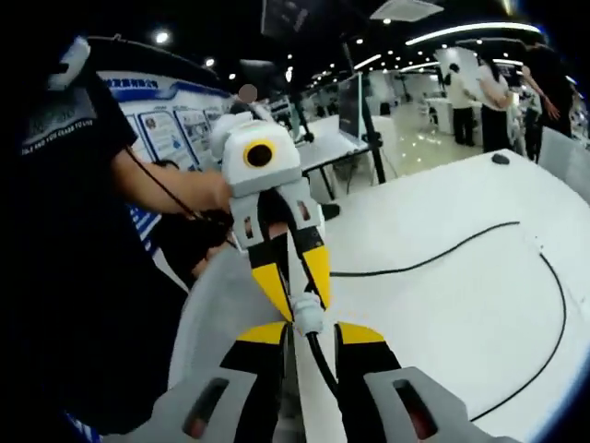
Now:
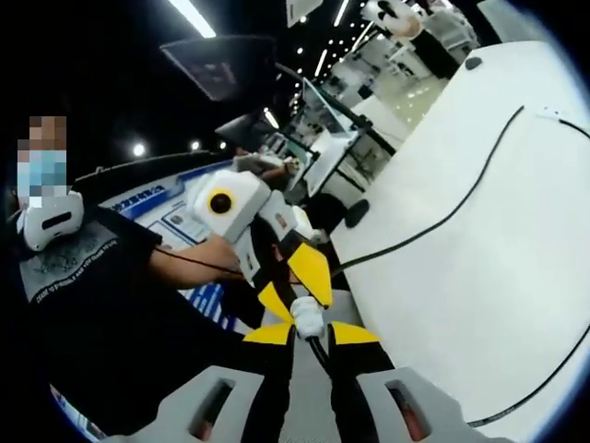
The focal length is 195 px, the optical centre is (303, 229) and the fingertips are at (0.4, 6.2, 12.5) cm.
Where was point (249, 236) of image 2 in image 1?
[255, 202]
